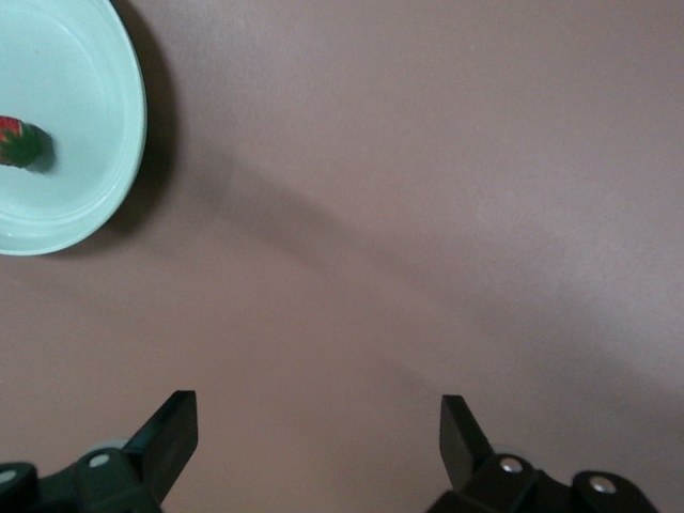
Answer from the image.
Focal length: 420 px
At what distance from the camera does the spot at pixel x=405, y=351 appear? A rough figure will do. 30 centimetres
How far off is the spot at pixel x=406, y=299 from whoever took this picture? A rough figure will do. 29 centimetres
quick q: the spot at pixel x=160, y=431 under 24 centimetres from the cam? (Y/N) Y
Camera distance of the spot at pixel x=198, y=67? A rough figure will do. 26 centimetres
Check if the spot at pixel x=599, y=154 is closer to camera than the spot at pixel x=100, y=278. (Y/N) Y
